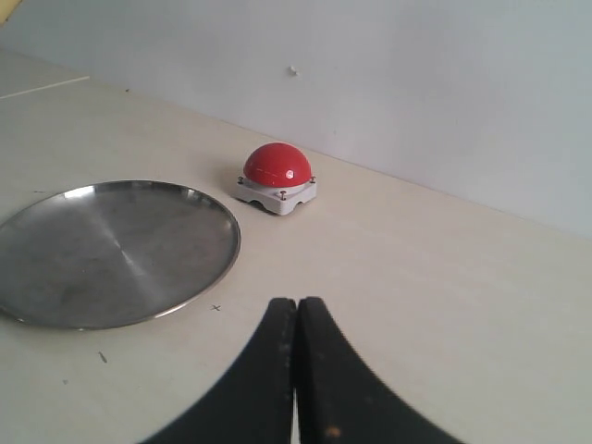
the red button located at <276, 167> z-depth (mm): 581
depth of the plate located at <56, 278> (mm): 459
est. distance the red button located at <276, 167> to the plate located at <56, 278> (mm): 274
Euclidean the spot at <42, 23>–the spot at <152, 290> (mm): 917
